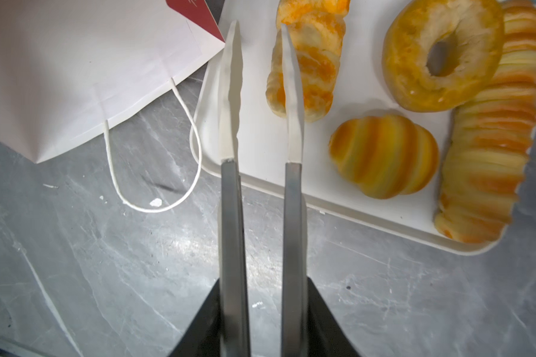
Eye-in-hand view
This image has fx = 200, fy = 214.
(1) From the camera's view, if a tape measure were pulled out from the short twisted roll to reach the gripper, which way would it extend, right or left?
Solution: left
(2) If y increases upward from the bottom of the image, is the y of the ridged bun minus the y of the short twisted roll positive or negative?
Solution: negative
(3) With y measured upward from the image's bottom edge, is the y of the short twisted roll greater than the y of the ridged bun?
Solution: yes
